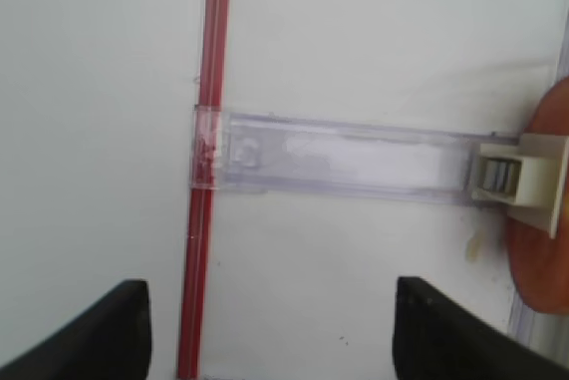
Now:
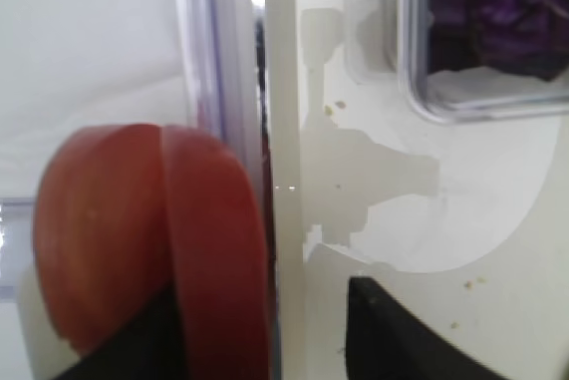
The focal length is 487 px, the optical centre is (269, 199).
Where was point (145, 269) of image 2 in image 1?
out of view
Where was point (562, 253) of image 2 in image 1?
out of view
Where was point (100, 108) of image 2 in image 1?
[495, 78]
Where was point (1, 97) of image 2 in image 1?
[436, 63]
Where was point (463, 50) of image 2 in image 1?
out of view
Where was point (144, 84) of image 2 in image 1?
[527, 67]
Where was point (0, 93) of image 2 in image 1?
[436, 61]
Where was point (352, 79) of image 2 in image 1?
out of view
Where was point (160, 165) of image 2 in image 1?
out of view
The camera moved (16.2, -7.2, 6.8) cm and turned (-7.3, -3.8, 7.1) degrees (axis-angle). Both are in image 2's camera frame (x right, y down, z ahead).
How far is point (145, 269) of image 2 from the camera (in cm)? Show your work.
Same point in image 1: out of view, so can't triangulate
Depth ≈ 9.7 cm
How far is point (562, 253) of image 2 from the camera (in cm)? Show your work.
Same point in image 1: out of view, so can't triangulate
Depth ≈ 15.4 cm
